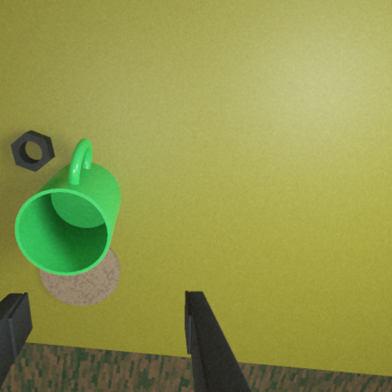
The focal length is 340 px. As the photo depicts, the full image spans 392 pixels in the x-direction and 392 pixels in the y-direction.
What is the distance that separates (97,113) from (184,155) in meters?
0.110

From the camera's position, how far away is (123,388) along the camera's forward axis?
169.6 centimetres

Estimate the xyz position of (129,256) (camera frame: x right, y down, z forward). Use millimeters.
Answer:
(-85, 77, 437)

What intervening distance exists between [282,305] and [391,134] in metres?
0.258

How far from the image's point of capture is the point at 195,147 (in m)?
0.404

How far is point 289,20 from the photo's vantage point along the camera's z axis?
1.229ft

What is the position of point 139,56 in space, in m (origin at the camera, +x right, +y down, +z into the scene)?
(-0.062, -0.150, 0.366)

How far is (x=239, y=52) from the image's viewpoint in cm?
37.8

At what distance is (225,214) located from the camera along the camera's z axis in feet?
1.430

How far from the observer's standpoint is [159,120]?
0.389 metres

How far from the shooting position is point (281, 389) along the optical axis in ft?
5.949

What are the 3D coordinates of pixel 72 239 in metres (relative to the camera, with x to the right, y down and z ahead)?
(-0.140, 0.049, 0.378)

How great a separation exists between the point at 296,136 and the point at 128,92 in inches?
7.94

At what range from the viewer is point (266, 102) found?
399 millimetres

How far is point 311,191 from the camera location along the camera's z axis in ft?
1.444
